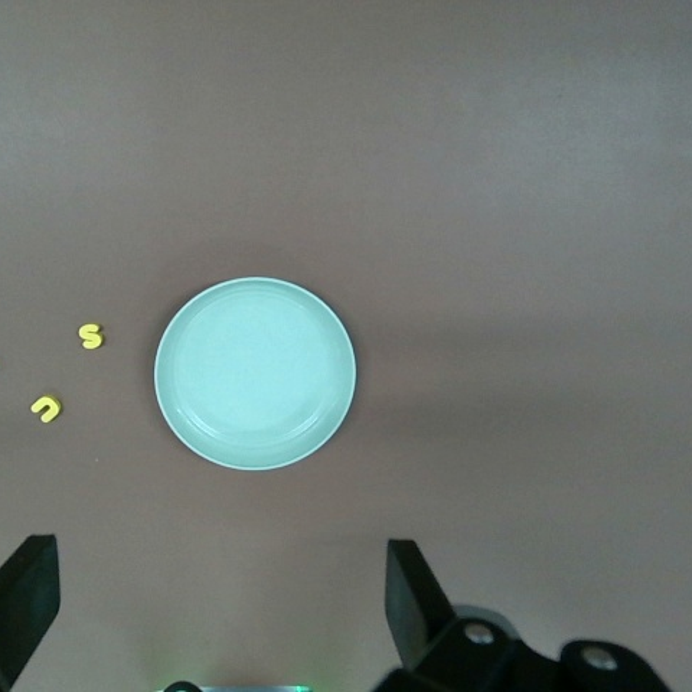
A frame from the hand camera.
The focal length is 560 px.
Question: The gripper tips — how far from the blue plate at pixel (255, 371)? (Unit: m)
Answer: 0.410 m

